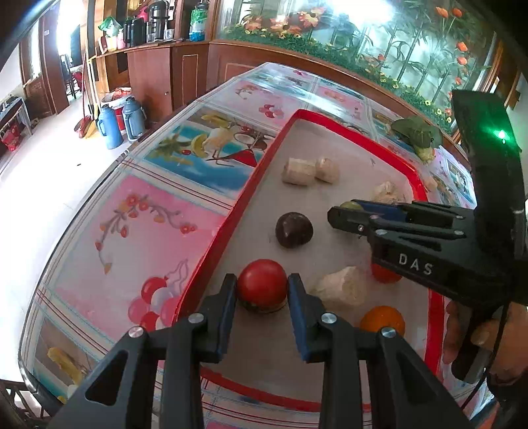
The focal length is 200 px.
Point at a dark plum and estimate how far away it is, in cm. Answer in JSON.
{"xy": [294, 230], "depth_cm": 14.0}
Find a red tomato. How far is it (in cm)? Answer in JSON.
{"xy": [262, 283], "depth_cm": 10.8}
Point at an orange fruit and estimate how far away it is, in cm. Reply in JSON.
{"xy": [382, 320], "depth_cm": 10.5}
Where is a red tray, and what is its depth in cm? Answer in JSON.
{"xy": [237, 211], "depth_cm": 13.8}
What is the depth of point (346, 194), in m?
0.20
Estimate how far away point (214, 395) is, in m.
0.09
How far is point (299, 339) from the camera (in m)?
0.07
